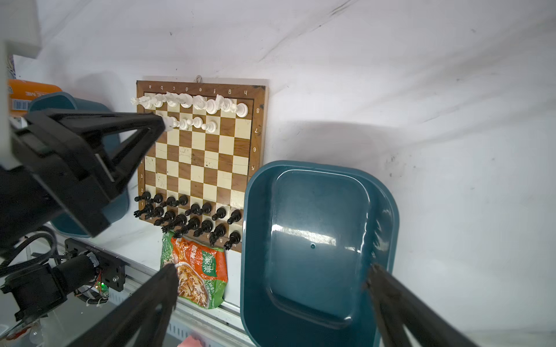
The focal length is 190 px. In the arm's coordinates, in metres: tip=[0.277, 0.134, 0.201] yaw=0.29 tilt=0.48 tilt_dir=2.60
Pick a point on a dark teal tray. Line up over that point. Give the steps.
Dark teal tray: at (321, 217)
Where the gripper would land: (313, 186)
Gap right in the picture ≈ 0.012 m
Gap up in the picture ≈ -0.041 m
Picture right, in the arm's axes = (cos(yaw), sin(yaw)) = (cos(0.29), sin(0.29)) = (0.958, 0.286)
Picture up, in the arm's axes = (-sin(yaw), cos(yaw)) = (-0.286, 0.958)
Move = gap right * picture right + gap up * picture up = 0.012 * (0.958, 0.286) + (-0.041) * (-0.286, 0.958) = (0.023, -0.036) m
Target = tip + move = (0.277, 0.134) + (0.023, -0.036) = (0.300, 0.098) m
Length of the move = sqrt(0.023^2 + (-0.036)^2) = 0.043 m
Lined up before moving (within 0.02 m)? 0.043 >= 0.02, so no
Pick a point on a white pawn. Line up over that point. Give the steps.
White pawn: at (209, 127)
Where the gripper would land: (313, 186)
Gap right in the picture ≈ -0.155 m
Gap up in the picture ≈ 0.079 m
Picture right, in the arm's axes = (cos(yaw), sin(yaw)) = (cos(0.29), sin(0.29)) = (0.958, 0.286)
Picture up, in the arm's axes = (-sin(yaw), cos(yaw)) = (-0.286, 0.958)
Move = gap right * picture right + gap up * picture up = -0.155 * (0.958, 0.286) + 0.079 * (-0.286, 0.958) = (-0.171, 0.031) m
Target = tip + move = (0.277, 0.134) + (-0.171, 0.031) = (0.106, 0.165) m
Length of the move = sqrt((-0.171)^2 + 0.031^2) = 0.174 m
Lined up before moving (within 0.02 m)? 0.174 >= 0.02, so no
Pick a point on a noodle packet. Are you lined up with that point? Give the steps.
Noodle packet: at (197, 260)
Where the gripper would land: (313, 186)
Gap right in the picture ≈ -0.194 m
Gap up in the picture ≈ -0.136 m
Picture right, in the arm's axes = (cos(yaw), sin(yaw)) = (cos(0.29), sin(0.29)) = (0.958, 0.286)
Picture up, in the arm's axes = (-sin(yaw), cos(yaw)) = (-0.286, 0.958)
Move = gap right * picture right + gap up * picture up = -0.194 * (0.958, 0.286) + (-0.136) * (-0.286, 0.958) = (-0.147, -0.186) m
Target = tip + move = (0.277, 0.134) + (-0.147, -0.186) = (0.130, -0.052) m
Length of the move = sqrt((-0.147)^2 + (-0.186)^2) = 0.237 m
Lined up (within 0.02 m)? 0.237 >= 0.02, so no
